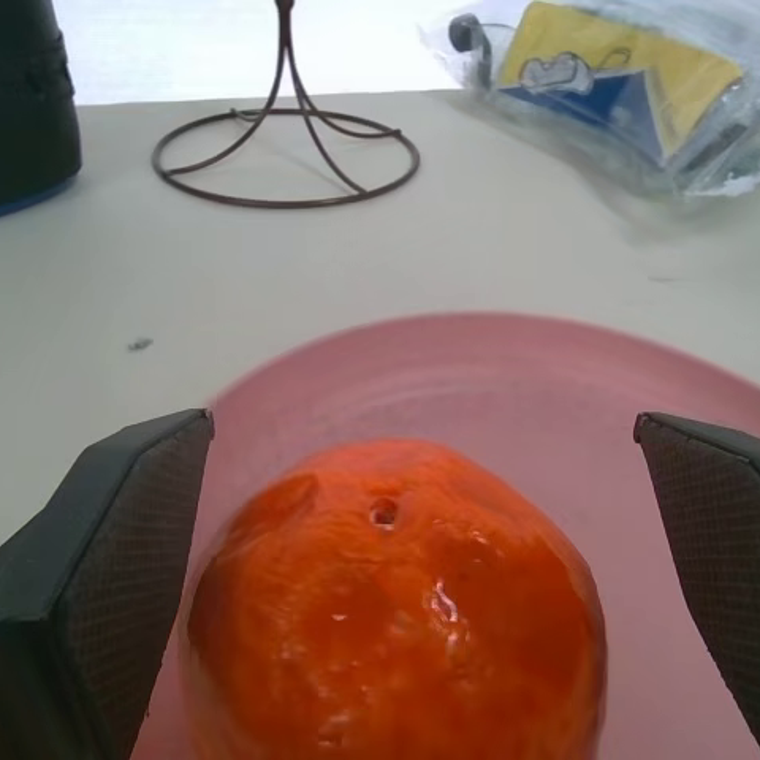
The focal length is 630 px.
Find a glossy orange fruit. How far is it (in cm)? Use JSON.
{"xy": [391, 610], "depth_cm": 7.3}
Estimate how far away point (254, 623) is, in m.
0.074
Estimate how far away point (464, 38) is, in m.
0.458
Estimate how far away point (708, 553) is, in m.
0.082
